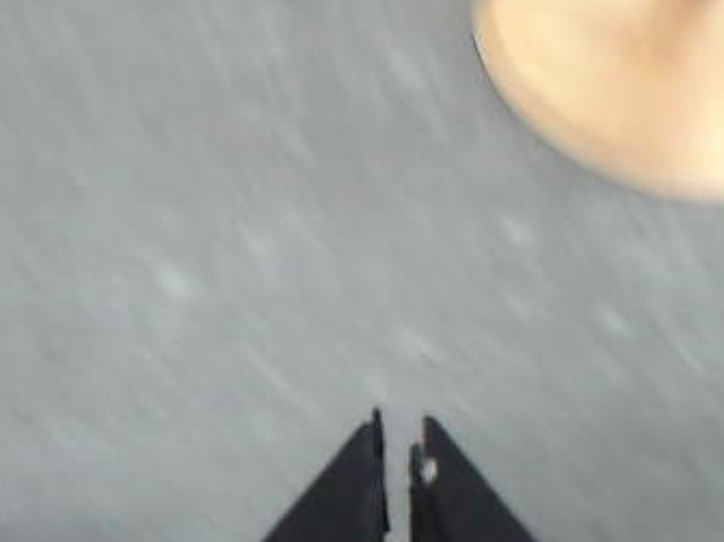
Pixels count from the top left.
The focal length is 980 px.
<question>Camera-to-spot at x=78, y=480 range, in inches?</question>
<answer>The spot at x=78, y=480 sits about 10.3 in away.</answer>
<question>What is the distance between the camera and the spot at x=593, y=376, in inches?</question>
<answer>Estimated at 12.5 in.</answer>
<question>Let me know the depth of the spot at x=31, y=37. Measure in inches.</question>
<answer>Maybe 14.3 in.</answer>
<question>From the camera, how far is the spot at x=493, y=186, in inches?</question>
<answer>That's 14.4 in.</answer>
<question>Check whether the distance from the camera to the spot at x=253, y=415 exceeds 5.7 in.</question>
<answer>yep</answer>
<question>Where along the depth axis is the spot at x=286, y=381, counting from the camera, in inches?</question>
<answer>The depth is 11.6 in.</answer>
